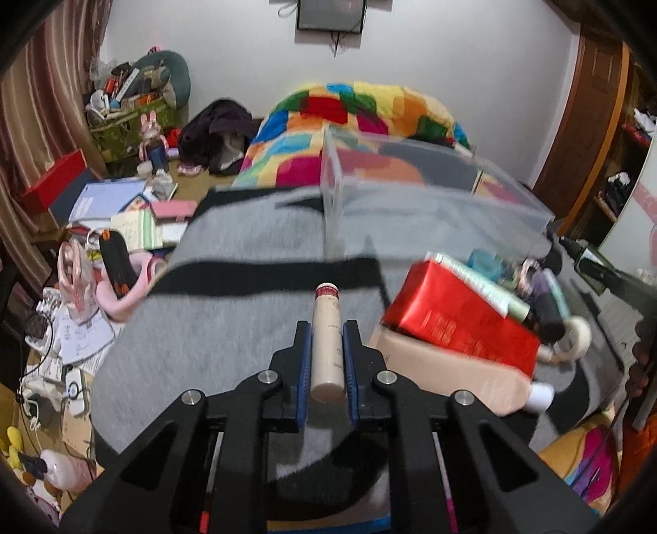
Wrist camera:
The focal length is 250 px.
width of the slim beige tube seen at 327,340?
1.2 cm
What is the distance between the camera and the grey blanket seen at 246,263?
20.0 cm
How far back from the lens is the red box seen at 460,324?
14.4 cm
